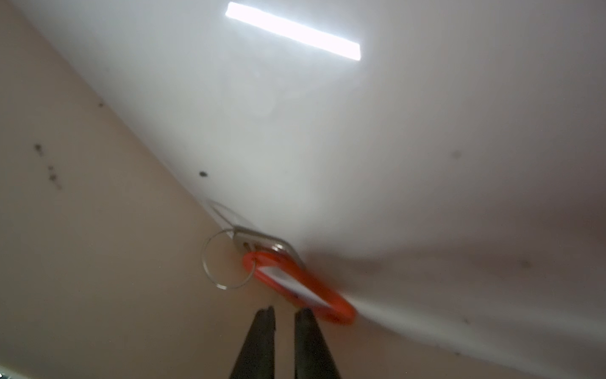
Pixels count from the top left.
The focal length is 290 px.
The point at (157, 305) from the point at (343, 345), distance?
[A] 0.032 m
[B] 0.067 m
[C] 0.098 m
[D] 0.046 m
B

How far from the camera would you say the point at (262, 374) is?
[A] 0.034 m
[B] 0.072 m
B

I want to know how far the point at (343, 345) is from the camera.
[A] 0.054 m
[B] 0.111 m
B

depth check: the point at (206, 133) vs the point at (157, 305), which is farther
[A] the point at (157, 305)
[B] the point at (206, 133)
A

